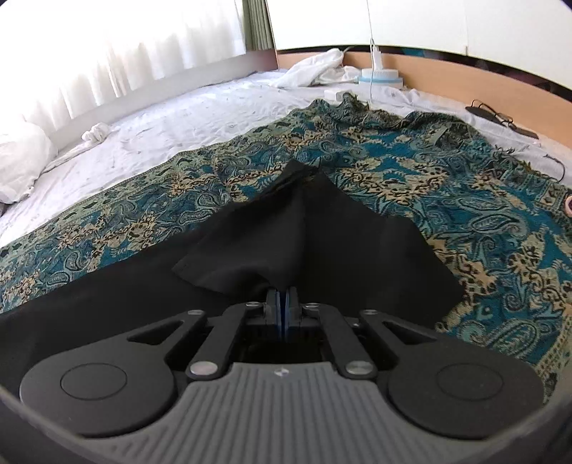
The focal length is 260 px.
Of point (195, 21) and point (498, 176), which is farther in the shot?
point (195, 21)

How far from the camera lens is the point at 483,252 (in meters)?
0.187

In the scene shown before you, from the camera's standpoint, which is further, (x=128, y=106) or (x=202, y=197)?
(x=128, y=106)

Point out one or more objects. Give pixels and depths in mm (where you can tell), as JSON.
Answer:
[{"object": "pants", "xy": [286, 228]}, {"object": "wooden bed board", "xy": [464, 82], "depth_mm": 526}, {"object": "white sheet", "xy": [178, 118], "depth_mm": 809}]

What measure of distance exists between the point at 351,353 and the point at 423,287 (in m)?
0.117

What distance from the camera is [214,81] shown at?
1.405 meters

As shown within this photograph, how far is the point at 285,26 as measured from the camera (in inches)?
43.55

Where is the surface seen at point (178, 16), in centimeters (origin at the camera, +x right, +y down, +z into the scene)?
(-60.3, -121.7, 109.7)

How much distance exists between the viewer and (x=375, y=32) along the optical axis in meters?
0.696

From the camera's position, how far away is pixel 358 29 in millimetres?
745

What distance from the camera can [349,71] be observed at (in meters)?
0.786

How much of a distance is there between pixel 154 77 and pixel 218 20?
1.709 ft

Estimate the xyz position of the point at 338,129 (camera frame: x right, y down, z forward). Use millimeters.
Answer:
(99, -173, 447)

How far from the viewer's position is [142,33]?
1.057 m

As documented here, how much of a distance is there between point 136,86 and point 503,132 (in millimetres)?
1640

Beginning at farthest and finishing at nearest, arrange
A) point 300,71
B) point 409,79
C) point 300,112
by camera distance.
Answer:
1. point 300,71
2. point 409,79
3. point 300,112

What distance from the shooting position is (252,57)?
1.417 meters

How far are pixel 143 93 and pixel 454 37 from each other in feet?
4.943
